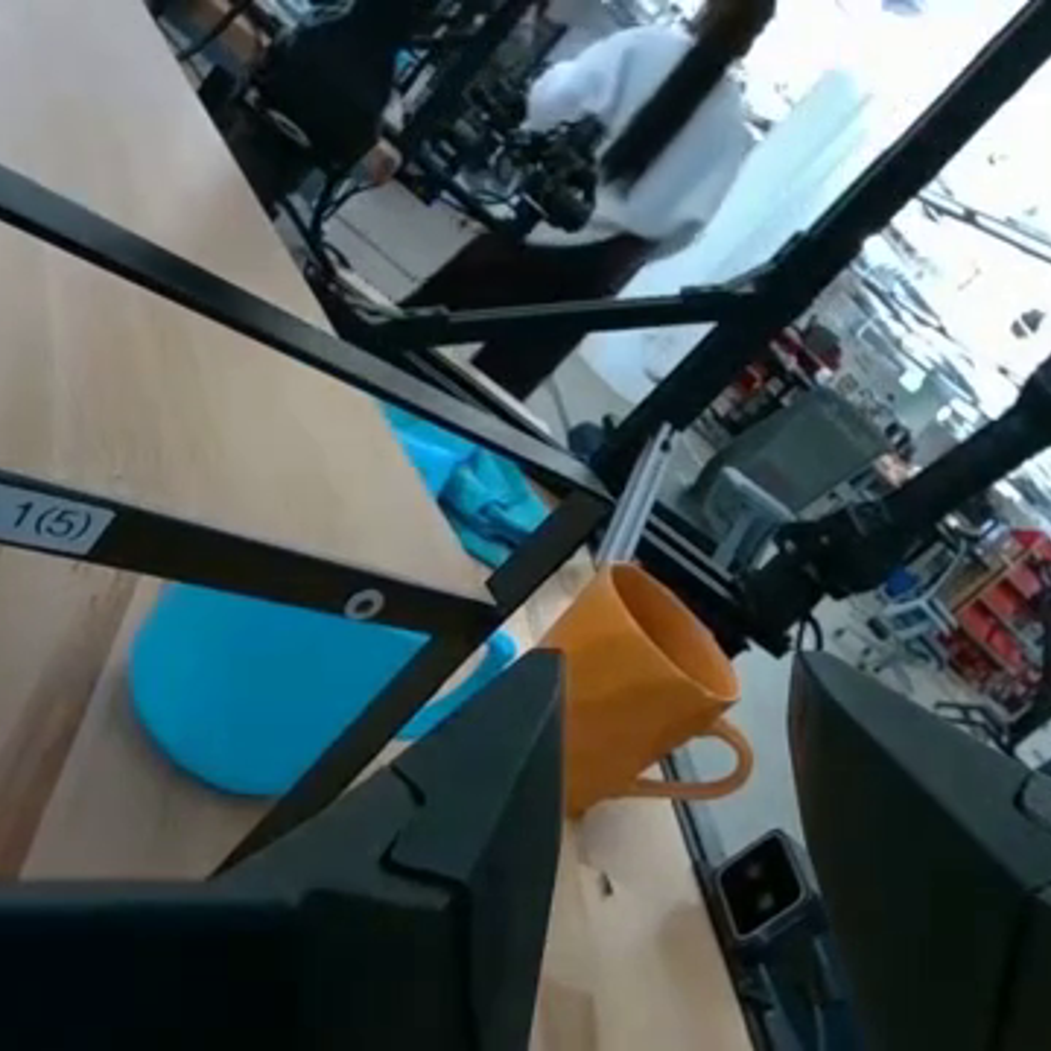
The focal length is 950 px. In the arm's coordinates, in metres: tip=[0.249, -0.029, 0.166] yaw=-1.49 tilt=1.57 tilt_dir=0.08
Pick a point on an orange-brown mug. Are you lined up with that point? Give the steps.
Orange-brown mug: pixel (649, 681)
Spot straight below the gripper: (455, 920)
Gap right in the picture ≈ 0.107 m
Gap up in the picture ≈ 0.279 m
Picture right, in the arm's axes = (cos(yaw), sin(yaw)) = (cos(-1.49), sin(-1.49)) = (0.081, -0.997)
Picture up, in the arm's axes = (-sin(yaw), cos(yaw)) = (0.997, 0.081)
Move = gap right × picture right + gap up × picture up = 0.107 × (0.081, -0.997) + 0.279 × (0.997, 0.081) = (0.287, -0.084) m
New position = tip + move = (0.249, -0.029) + (0.287, -0.084) = (0.536, -0.113) m
Length of the move = √(0.287² + (-0.084)²) = 0.299 m
Lined up (within 0.02 m)? 0.299 ≥ 0.02, so no
